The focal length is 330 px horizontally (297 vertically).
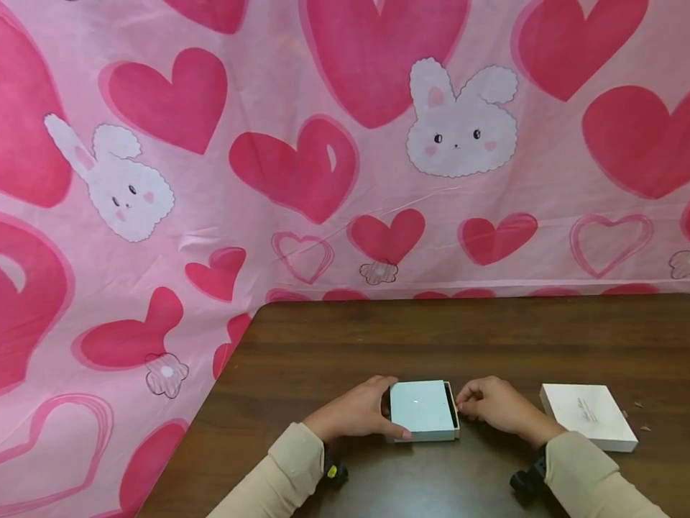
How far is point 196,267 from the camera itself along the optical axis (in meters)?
0.668

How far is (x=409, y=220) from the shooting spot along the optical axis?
2.147ft

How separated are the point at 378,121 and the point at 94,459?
654mm

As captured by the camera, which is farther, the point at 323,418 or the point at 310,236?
the point at 310,236

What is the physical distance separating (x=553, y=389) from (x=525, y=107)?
49.2cm

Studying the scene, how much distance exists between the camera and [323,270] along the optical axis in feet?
2.544

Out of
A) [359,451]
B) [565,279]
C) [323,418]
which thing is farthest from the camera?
[565,279]

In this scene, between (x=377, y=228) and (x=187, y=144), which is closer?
(x=187, y=144)

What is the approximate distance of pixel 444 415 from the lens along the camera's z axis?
1.667 ft

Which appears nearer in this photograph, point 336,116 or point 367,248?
point 336,116

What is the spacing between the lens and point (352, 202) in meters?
0.639

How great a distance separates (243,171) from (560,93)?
54.2 centimetres

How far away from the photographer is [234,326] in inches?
31.22

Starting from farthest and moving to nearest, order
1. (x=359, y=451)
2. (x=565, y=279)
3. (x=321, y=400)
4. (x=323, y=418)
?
(x=565, y=279), (x=321, y=400), (x=359, y=451), (x=323, y=418)

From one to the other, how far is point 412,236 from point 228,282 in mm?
414

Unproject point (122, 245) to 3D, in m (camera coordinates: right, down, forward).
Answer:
(-0.306, -0.022, 0.473)

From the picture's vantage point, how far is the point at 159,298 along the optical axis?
52.9 cm

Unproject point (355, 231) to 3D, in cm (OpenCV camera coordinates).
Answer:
(2.3, -6.3, 68.6)

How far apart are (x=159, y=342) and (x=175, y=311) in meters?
0.062

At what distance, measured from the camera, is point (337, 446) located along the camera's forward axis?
0.559 m

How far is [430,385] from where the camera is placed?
0.557m

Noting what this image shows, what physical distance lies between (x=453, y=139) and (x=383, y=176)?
13.6 centimetres

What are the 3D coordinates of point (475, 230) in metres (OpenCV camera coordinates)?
(0.261, -0.064, 0.655)
